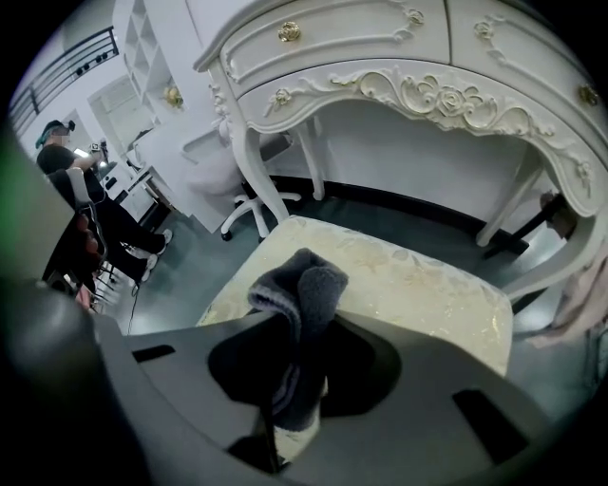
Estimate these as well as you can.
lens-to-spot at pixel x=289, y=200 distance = 952 mm.
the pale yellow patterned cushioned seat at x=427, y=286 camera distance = 109 mm.
